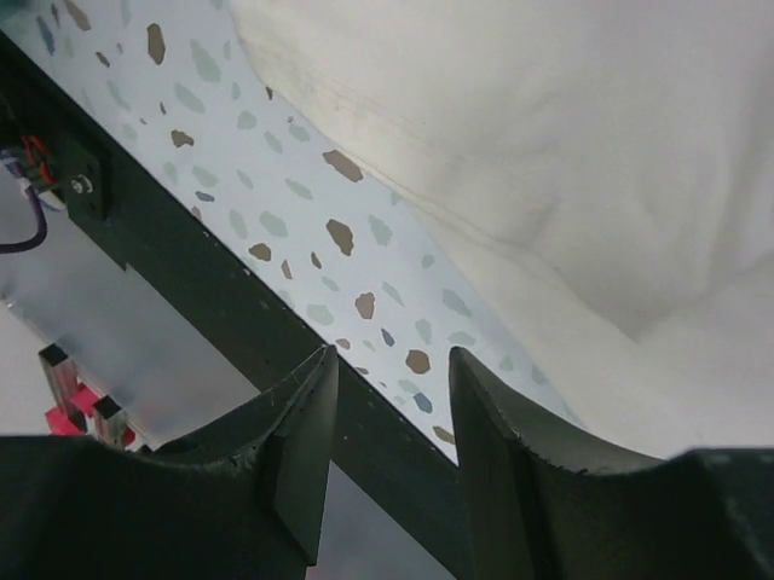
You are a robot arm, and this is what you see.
<question>How far across, left or right, is the dark rail near [182, 290] from the jaws? Tell me briefly.</question>
<answer>Best guess: 15.8 cm to the left.</answer>
<question>To center the gripper on the cream shirt near [544, 133], go left or right? Tell me briefly.</question>
<answer>Easy: right.</answer>
<question>In the approach direction, what's the distance between the fingertips and the cream shirt near [544, 133]? Tell me briefly.</question>
<answer>5.5 cm forward.</answer>
<question>Tell me whether the jaws would still fall short of the dark rail near [182, 290] once pushed 7.8 cm along their axis.</question>
<answer>yes</answer>
